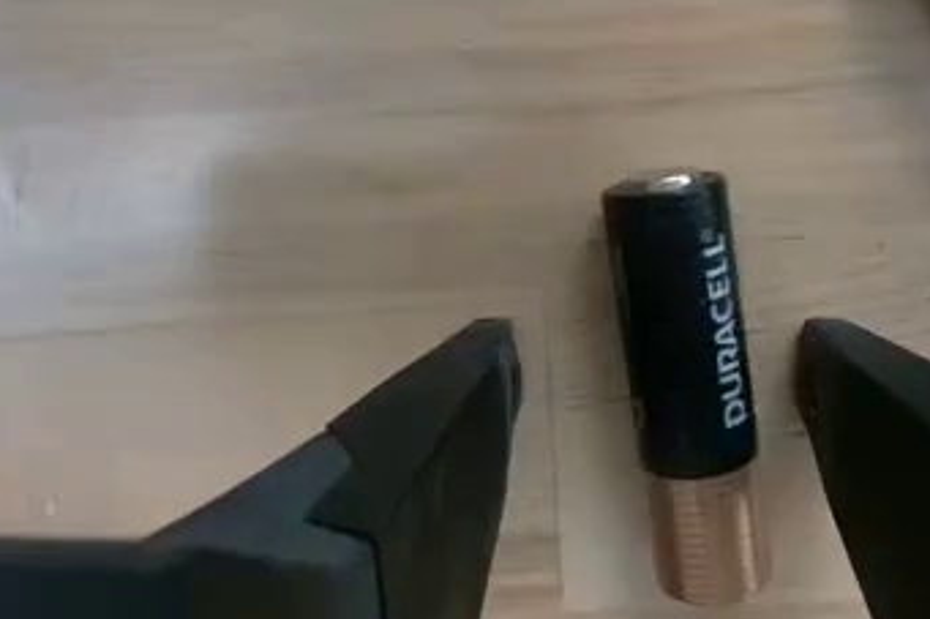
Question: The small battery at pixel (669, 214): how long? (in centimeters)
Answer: It comes to about 4.9 centimeters.

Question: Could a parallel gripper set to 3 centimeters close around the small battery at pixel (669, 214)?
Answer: Yep

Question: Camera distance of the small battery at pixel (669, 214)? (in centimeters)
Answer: The depth is 8.8 centimeters.

